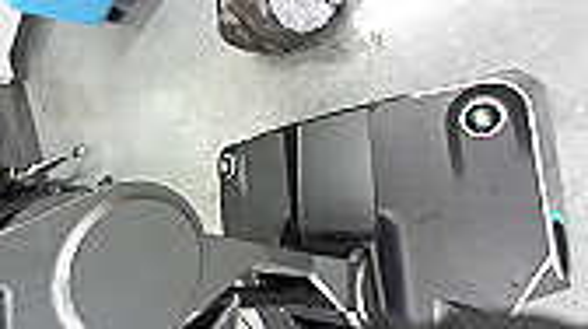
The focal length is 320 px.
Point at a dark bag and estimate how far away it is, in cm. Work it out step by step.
Pixel: (250, 29)
Edge pixels: (218, 26), (327, 26)
Span in the image = 327 − 218 = 109 px
Physical span ≈ 28.1 cm
Distance from the camera = focal length × physical span / span in the image = 320 × 28.1 / 109 = 82.5 cm
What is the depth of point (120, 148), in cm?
163.4
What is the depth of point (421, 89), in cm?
74.3
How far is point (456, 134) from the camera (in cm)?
46.3
